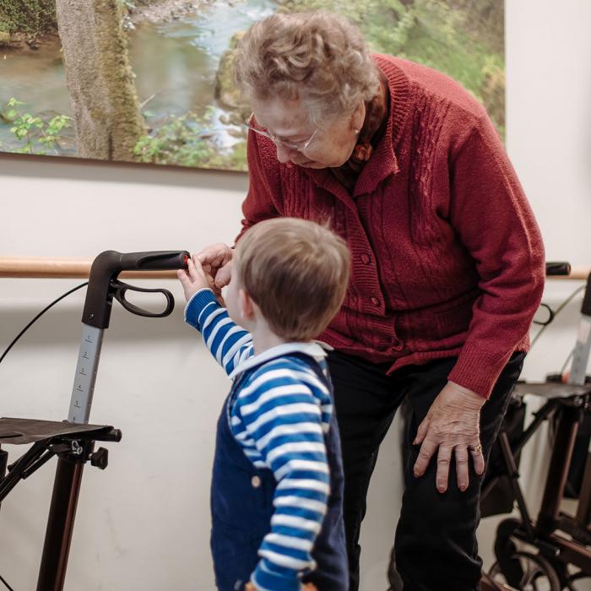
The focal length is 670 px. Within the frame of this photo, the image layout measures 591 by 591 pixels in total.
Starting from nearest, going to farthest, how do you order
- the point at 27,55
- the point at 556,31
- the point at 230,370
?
1. the point at 230,370
2. the point at 27,55
3. the point at 556,31

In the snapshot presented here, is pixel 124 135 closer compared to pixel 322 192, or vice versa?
pixel 322 192

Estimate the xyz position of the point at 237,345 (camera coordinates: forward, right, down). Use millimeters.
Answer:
(1018, -88, 77)

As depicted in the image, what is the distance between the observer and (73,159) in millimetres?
1428

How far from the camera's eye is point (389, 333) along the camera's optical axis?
1154 mm

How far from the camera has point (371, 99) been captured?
101 cm

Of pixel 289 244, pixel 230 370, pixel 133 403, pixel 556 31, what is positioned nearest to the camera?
pixel 289 244

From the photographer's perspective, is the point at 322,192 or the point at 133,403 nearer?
the point at 322,192

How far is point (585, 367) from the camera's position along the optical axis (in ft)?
6.17

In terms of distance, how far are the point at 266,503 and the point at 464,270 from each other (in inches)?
21.0

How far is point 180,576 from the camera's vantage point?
1684 millimetres

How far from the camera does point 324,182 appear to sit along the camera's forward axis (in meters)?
1.09

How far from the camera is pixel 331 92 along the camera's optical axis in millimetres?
928

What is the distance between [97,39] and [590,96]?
1643mm

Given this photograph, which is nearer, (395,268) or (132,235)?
(395,268)

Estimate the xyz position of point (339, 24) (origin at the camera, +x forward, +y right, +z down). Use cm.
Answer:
(95, 6, -38)

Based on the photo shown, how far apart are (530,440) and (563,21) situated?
54.4 inches

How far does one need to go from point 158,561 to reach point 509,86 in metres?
1.71

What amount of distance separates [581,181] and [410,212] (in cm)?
142

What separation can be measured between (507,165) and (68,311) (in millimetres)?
972

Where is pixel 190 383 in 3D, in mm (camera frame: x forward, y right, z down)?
(1655, -261, 219)

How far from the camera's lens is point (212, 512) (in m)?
0.89

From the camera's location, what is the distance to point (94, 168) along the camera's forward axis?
1.46 m
